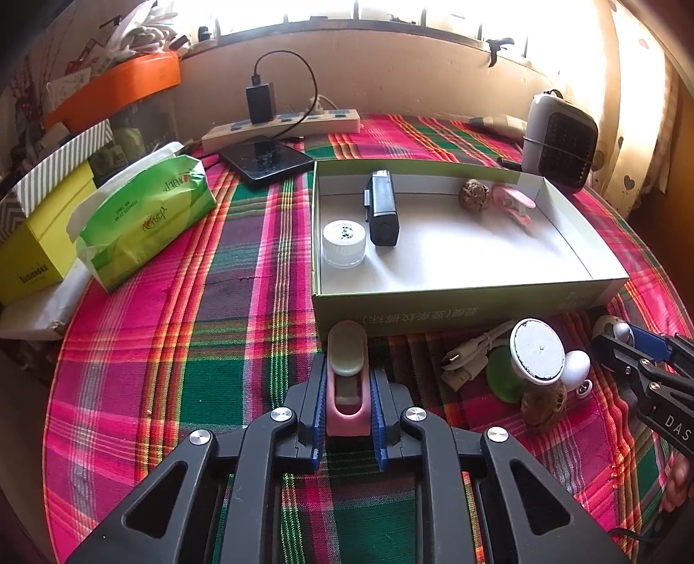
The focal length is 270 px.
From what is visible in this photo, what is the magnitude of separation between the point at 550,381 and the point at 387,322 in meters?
0.083

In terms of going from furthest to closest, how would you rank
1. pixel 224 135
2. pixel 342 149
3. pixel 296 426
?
pixel 224 135 → pixel 342 149 → pixel 296 426

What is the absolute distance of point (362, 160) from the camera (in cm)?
20.2

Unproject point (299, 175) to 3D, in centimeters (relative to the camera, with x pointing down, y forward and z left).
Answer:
(-12.5, 25.6, 5.0)

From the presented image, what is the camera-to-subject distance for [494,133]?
408 mm

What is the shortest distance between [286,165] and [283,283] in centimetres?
16.0

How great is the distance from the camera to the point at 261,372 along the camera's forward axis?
0.416 feet

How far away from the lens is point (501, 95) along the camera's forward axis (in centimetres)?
42.2

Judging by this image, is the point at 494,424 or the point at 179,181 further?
the point at 179,181

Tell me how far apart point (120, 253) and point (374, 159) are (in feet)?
0.724

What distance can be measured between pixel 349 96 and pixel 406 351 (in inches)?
21.00

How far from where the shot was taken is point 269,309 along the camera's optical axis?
15.2cm

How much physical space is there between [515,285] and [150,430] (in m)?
0.204

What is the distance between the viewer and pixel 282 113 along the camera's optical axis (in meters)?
0.448

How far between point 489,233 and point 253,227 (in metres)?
0.194

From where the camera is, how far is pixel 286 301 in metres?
0.155

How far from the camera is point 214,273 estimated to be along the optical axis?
16.9cm

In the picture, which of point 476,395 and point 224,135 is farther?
point 224,135

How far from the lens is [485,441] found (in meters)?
0.063

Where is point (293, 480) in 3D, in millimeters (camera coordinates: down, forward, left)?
(80, 94, 23)

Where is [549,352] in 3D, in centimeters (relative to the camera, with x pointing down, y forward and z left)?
(2.6, 9.6, -9.4)

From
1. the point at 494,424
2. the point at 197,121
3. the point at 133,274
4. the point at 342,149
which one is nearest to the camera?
the point at 494,424

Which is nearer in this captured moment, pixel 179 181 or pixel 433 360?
pixel 433 360
